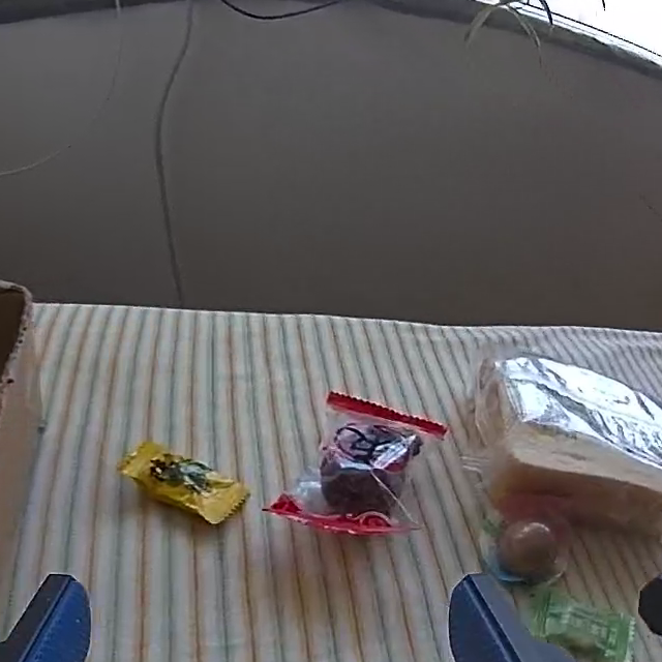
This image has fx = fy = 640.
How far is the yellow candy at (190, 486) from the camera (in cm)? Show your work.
True size ~ 4.8 cm
Opposite edges: (126, 457), (237, 507)
Size in pixels = sqrt((237 - 126)**2 + (507 - 457)**2) = 122 px
Depth = focal length * true size / size in pixels = 640 * 4.8 / 122 = 25.2 cm
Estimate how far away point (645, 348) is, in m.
0.387
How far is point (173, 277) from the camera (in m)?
0.701
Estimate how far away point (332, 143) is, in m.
0.623
